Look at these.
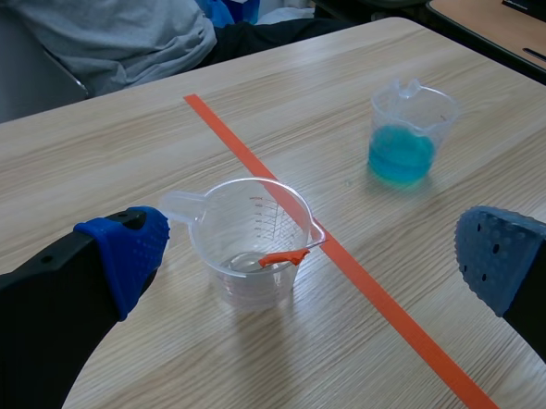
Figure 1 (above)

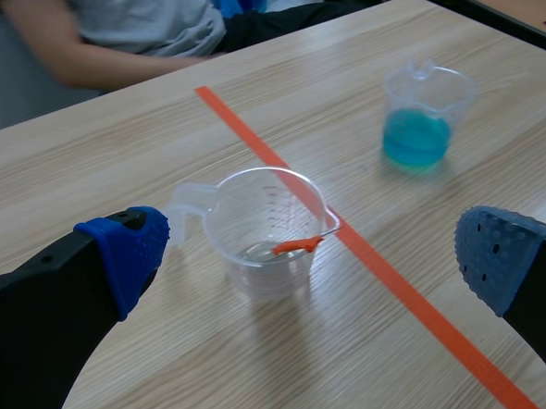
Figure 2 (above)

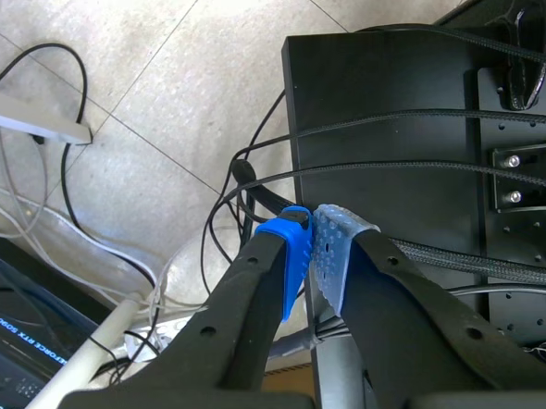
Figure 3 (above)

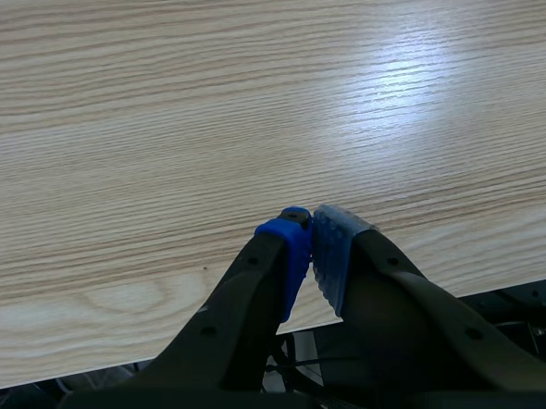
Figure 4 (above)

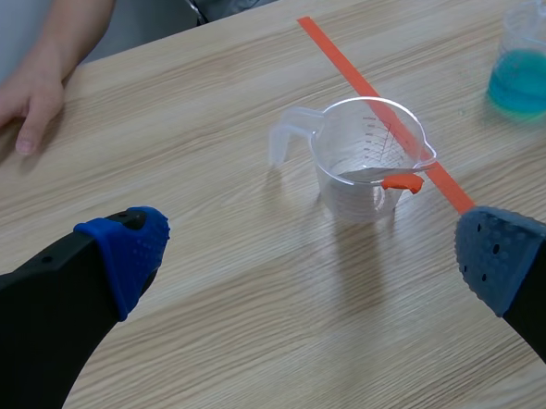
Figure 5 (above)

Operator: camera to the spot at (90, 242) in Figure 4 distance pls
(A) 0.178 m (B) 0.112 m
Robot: A
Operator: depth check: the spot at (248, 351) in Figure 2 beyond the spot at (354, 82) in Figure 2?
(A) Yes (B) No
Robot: B
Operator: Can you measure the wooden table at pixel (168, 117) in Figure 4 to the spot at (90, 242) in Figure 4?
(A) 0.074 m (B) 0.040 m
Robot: A
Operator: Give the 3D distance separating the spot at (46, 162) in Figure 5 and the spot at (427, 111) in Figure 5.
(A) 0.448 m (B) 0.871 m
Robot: A
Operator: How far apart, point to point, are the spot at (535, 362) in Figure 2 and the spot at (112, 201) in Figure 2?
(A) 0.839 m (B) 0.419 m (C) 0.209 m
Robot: B
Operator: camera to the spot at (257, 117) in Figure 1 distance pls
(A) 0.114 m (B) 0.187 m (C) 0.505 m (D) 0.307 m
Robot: C
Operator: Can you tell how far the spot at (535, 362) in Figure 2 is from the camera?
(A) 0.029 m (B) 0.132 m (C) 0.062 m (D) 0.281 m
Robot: D
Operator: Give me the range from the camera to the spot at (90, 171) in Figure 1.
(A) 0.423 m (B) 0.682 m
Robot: A
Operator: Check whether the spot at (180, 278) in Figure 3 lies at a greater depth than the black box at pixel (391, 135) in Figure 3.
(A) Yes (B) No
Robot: A
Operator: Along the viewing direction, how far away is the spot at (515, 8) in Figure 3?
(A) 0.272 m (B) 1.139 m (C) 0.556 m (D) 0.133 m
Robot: A
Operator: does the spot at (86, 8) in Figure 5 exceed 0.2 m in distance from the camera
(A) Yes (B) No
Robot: A
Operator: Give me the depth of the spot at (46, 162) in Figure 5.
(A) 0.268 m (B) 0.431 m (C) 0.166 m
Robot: B
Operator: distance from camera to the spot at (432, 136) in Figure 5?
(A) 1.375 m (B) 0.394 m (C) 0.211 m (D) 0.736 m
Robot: B
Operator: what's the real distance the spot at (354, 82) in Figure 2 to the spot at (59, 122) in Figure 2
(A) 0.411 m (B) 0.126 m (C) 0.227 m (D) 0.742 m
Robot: A
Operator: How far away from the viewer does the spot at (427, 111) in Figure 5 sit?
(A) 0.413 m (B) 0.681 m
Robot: A
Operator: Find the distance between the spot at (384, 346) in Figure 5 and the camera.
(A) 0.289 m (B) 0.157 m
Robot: A
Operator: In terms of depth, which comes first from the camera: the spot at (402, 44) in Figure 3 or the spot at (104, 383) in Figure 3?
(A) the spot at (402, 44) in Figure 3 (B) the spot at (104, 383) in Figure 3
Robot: A
